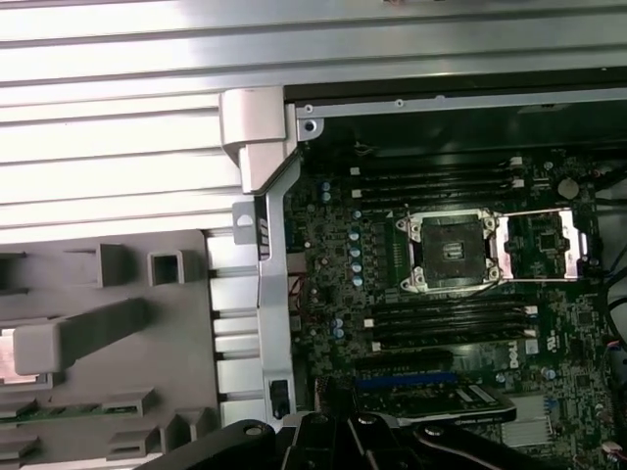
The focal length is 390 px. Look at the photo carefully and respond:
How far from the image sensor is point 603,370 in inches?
14.19

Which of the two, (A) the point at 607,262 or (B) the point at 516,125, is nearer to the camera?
(B) the point at 516,125

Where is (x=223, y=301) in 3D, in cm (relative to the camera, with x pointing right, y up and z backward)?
(-8.5, -5.9, -37.4)

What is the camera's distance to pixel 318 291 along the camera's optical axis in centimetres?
35.5

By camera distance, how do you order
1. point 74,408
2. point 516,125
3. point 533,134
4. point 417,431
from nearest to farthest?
point 417,431 → point 516,125 → point 533,134 → point 74,408

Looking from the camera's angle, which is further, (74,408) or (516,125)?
(74,408)

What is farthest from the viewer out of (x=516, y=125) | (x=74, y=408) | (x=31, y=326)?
(x=74, y=408)

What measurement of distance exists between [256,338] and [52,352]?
0.591 feet

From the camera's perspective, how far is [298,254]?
1.077 feet

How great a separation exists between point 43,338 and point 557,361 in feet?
1.363

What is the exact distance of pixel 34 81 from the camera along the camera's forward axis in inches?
14.85

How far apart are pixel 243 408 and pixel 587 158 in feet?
1.338

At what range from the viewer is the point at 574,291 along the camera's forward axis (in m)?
0.363

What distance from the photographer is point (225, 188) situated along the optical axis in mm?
378

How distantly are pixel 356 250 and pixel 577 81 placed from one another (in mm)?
200

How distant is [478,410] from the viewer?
28.7 centimetres

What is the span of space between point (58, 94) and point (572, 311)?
21.20 inches

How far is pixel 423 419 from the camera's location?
283 mm

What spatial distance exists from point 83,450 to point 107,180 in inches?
10.14

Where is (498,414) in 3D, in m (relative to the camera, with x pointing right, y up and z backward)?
(0.139, -0.131, -0.287)

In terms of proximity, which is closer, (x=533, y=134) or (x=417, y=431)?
(x=417, y=431)

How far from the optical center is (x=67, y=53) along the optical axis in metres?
0.378

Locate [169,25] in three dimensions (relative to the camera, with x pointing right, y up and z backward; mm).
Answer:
(-140, 212, -379)
